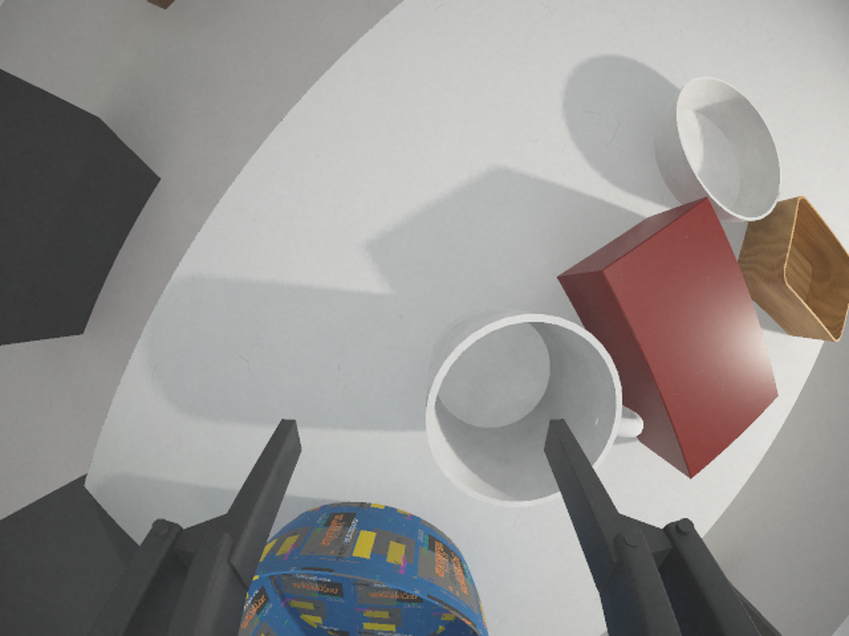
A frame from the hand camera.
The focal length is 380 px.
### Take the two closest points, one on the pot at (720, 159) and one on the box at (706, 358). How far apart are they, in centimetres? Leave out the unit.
2.5

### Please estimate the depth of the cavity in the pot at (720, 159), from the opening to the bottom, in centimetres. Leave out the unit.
4.4

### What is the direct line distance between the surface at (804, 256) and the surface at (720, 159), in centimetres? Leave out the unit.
13.8

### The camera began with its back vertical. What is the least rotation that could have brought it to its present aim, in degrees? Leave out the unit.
86

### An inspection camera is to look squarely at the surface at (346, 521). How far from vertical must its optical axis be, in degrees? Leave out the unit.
84

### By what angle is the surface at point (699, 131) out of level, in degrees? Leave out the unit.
0

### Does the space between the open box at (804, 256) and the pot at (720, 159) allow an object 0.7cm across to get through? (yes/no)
yes

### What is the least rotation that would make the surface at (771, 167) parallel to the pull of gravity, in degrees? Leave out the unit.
6

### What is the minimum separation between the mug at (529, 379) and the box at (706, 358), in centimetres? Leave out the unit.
1.4

